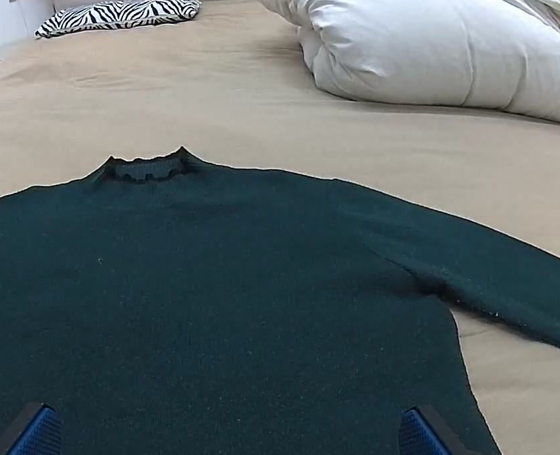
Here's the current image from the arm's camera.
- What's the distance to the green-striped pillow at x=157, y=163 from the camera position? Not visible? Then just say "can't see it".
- can't see it
- Where along the depth axis is the bed at x=541, y=197, counting from the camera? Not visible? Then just say "can't see it".
- Roughly 51.2 centimetres from the viewpoint.
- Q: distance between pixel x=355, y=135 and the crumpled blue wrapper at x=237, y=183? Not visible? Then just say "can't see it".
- can't see it
- Is there a big white folded quilt in view?
- Yes
- Give the pixel coordinates of the zebra-striped pillow. Not visible? Then just say "can't see it".
- x=122, y=16
